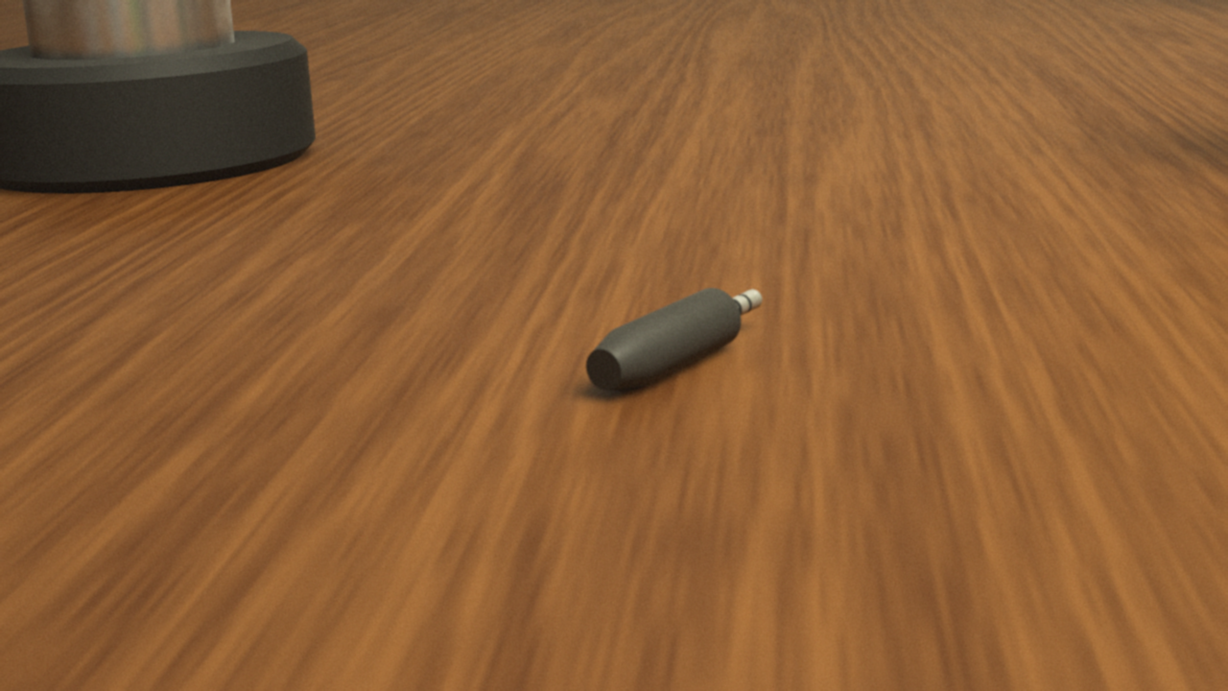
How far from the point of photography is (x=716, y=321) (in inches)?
11.13

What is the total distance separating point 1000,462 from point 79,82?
1.025 ft

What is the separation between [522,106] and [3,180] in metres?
0.188

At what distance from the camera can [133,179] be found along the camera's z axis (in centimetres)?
46.6

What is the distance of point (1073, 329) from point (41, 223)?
26.7 cm

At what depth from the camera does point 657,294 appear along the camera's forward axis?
33.0 cm

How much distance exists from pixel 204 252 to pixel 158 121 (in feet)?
0.300

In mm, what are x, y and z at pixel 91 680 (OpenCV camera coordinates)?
(-56, 36, 182)

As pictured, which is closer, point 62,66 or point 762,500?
point 762,500

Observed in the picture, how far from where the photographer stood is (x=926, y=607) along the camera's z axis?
0.621 feet

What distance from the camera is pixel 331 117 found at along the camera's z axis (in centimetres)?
59.1

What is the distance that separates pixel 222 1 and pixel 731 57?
267 millimetres

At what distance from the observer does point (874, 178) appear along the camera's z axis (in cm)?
43.3

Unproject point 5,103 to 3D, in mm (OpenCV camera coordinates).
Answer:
(-168, -67, 465)

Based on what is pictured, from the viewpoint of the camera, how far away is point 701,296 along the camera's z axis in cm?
28.6

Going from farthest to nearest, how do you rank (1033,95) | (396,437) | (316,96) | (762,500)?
(316,96) > (1033,95) > (396,437) > (762,500)

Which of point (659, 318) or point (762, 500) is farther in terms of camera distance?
point (659, 318)

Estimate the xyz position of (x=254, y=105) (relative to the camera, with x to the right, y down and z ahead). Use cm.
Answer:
(-10.2, -6.8, 47.9)

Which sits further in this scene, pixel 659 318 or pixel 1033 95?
pixel 1033 95

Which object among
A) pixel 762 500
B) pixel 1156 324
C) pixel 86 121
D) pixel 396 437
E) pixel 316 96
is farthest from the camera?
pixel 316 96

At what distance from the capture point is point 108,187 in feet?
1.533

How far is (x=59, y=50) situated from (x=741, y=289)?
0.246 metres

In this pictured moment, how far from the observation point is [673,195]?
1.397 feet
